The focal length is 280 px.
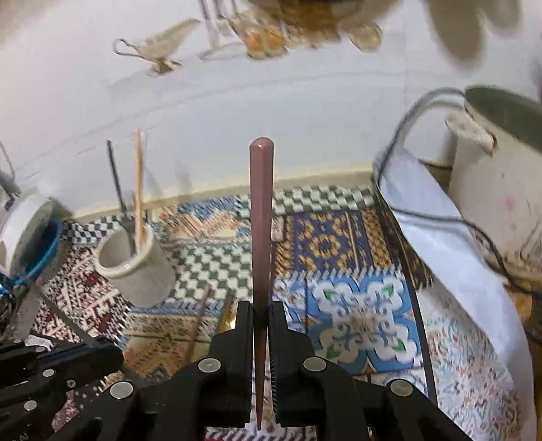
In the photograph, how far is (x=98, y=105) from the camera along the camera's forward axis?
35.7 centimetres

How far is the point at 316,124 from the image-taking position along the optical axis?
396 mm

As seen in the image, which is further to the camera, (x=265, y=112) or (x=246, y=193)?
(x=246, y=193)

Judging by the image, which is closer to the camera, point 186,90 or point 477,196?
point 477,196

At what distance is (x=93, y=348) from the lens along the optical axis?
11.8 cm

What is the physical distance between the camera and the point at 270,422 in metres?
0.223

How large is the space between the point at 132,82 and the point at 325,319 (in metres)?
0.413

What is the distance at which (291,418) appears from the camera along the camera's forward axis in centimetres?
6.5

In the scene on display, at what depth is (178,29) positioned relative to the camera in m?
0.294

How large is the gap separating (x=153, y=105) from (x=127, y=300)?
0.294 metres

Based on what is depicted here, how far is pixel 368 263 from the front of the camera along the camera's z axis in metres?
0.349

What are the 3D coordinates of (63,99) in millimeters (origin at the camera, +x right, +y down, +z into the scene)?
(-338, -211, 337)

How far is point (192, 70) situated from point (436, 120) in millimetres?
376

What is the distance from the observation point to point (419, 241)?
345 mm

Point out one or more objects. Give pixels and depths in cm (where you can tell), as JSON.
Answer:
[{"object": "mauve chopstick", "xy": [261, 214], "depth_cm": 9.3}, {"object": "white rice cooker", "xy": [525, 196]}, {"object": "white cup", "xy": [136, 271], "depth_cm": 30.0}, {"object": "blue bowl", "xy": [37, 255]}]

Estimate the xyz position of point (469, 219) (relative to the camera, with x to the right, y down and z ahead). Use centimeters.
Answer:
(25.8, -0.6, 29.7)

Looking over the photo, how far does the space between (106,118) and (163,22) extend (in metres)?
0.181

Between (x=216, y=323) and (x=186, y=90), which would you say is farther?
(x=186, y=90)
